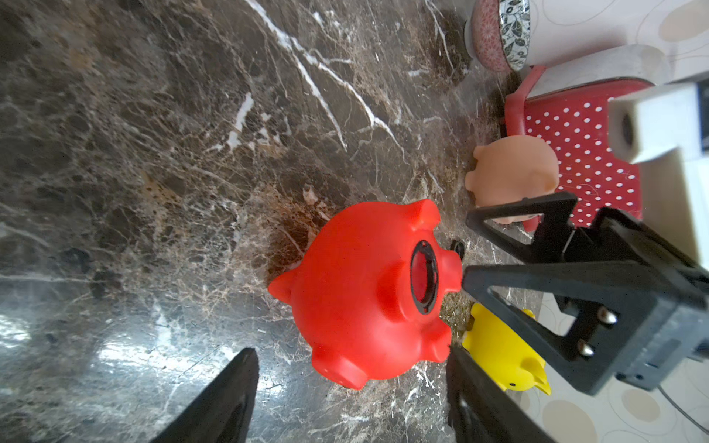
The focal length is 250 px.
Would the gripper still be short of the pale pink piggy bank at (515, 172) after advancing 0.14 m in the direction it points? Answer yes or no.
Yes.
Where is the red plastic piggy bank at (367, 285) left-right relative to the gripper fingers, and how far? Measure in m.
0.009 right
Is the pale pink piggy bank at (515, 172) left or right of the robot hand?
right
Along the gripper's pointing direction, would the red plastic piggy bank at (367, 285) lie beyond a 0.098 m advance? Answer yes or no.
No.
